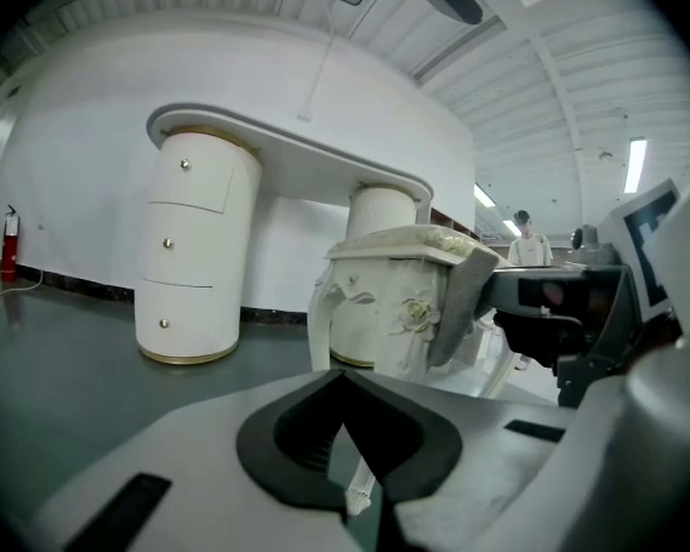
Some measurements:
which one is more distant the point at [243, 178] or the point at [271, 335]

The point at [271, 335]

How far into the scene is the point at [301, 308], counting from the camera (mm)?

1040 millimeters

How far back from the lens is the point at [455, 178] (mm)?

1613 millimeters

For this image, is the point at [336, 277] less than 500 millimeters away from the camera? Answer yes or no.

Yes

Estimate depth: the point at [463, 146]. In mm, please.

1715 millimeters

Let me know whether the point at [284, 242] is farther from the camera than 510 millimeters. Answer yes or no.

Yes

How far are the point at [455, 178] and the point at [284, 242] from each other (mm)?

1799 millimeters

